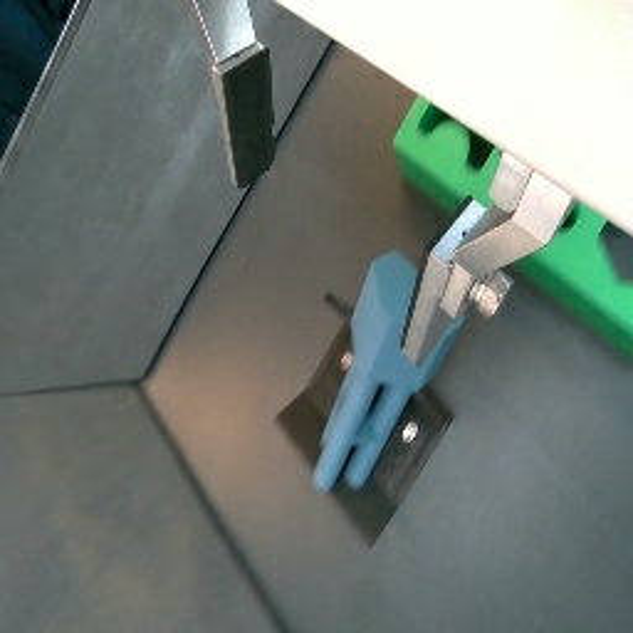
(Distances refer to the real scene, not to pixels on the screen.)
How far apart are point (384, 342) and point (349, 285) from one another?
15.3 cm

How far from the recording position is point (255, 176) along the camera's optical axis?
0.16 m

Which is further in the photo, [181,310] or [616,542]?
[181,310]

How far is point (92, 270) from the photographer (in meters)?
0.43

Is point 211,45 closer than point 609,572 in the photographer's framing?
Yes

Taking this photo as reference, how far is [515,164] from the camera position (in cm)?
9.2

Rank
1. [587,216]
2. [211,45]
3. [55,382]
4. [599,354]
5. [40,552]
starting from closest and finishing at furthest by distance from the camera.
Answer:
1. [211,45]
2. [587,216]
3. [599,354]
4. [40,552]
5. [55,382]

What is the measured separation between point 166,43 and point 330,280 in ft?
0.82

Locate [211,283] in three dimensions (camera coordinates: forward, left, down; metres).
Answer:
(0.457, 0.116, -0.030)

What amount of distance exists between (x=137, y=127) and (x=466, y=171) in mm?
331

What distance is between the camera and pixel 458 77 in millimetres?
75

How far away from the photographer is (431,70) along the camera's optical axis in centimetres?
7.8

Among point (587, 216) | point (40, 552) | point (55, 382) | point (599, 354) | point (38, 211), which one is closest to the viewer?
point (587, 216)

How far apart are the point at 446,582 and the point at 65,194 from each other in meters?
0.47

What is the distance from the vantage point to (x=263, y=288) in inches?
16.88

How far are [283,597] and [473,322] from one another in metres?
0.27

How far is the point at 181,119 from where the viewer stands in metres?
0.41

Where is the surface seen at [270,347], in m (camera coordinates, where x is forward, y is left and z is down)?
(0.417, 0.041, 0.025)

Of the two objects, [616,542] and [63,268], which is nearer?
[616,542]

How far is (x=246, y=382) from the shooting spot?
0.42 m

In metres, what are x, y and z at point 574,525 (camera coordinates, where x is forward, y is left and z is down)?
(0.296, -0.206, 0.122)

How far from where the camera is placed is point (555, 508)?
0.30 metres

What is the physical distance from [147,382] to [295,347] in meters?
0.20
